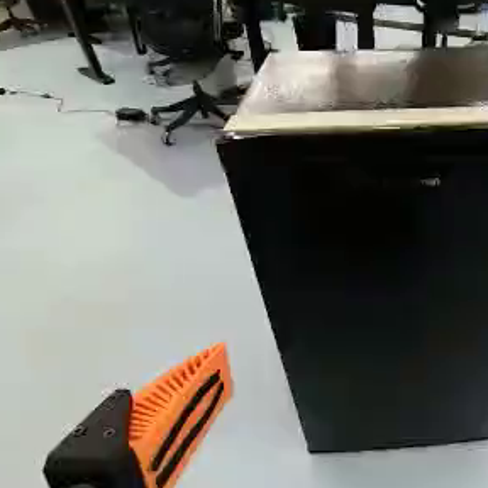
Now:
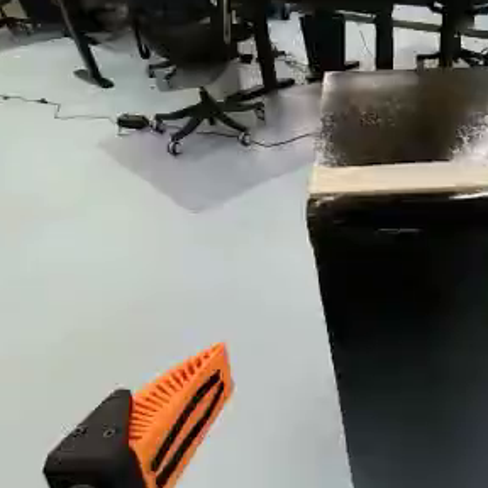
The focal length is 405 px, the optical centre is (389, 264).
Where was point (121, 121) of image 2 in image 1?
[119, 114]
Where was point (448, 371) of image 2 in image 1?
[357, 289]
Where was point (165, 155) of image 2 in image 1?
[160, 145]
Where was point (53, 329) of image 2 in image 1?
[51, 295]
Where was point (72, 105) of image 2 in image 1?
[74, 100]
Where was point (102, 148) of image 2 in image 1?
[101, 139]
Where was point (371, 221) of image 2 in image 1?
[273, 150]
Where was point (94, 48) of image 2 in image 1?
[96, 47]
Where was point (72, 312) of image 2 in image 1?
[68, 281]
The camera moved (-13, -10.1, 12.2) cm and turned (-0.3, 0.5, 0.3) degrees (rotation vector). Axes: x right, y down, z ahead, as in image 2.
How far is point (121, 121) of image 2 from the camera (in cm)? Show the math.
Match in image 1: (119, 114)
Lens distortion: small
Corrected for the turn = (119, 114) rotated by (0.3, -0.5, -0.3) degrees = (113, 112)
Disparity in y = 112 - 121 = -9 px, too small to triangulate
Estimated depth ~ 260.4 cm
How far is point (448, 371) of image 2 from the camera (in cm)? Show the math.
Match in image 1: (357, 289)
Lens distortion: small
Corrected for the turn = (357, 289) rotated by (0.3, -0.5, -0.3) degrees = (354, 287)
Disparity in x = 354 - 448 = -94 px
Pixels from centre = 354 - 389 = -35 px
Depth = (focal length * move right - pixels from centre * move ahead) / disparity = (405 * (-13) - (-35) * 12.2) / (-94) = (-5265 - (-427)) / (-94) = -4838 / (-94) = 51.5 cm
